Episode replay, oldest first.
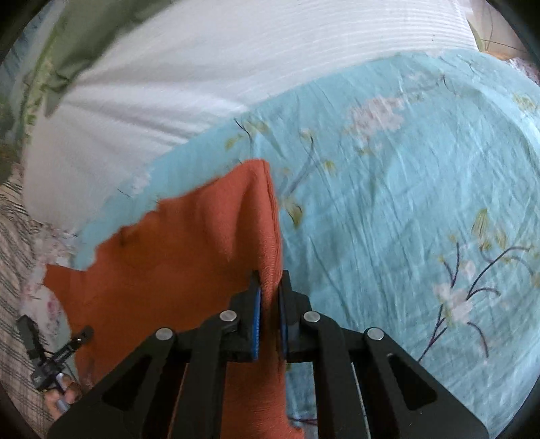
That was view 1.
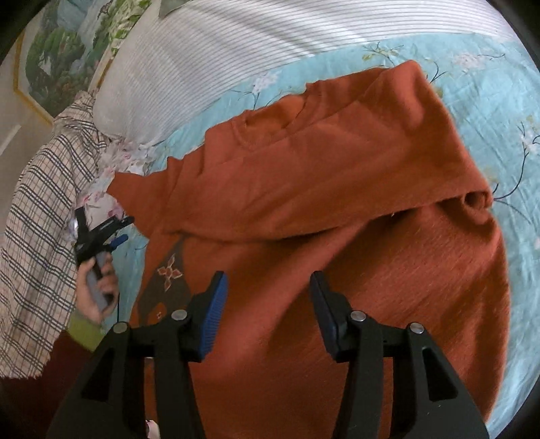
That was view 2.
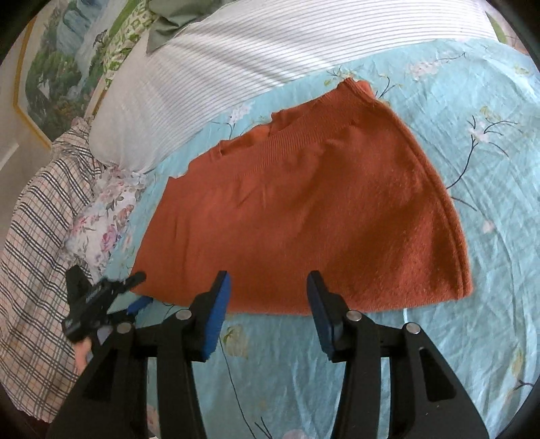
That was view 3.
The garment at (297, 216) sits 19.5cm from the camera.
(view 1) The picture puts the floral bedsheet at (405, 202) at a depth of 11.5cm.
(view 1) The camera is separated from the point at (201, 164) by 27.1cm.
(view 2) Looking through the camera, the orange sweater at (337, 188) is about 17.7cm away.
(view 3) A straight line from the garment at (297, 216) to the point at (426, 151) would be 14.7cm long.
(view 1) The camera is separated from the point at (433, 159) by 11.3cm.
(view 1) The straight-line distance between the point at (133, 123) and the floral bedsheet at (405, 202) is 40.7cm.
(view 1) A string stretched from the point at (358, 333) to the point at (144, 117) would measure 40.0cm.
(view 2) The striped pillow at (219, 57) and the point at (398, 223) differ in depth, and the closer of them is the point at (398, 223).
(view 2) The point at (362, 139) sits 18.5cm from the camera.
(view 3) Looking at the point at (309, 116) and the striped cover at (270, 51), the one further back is the striped cover at (270, 51).
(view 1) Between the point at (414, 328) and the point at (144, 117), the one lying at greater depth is the point at (144, 117).
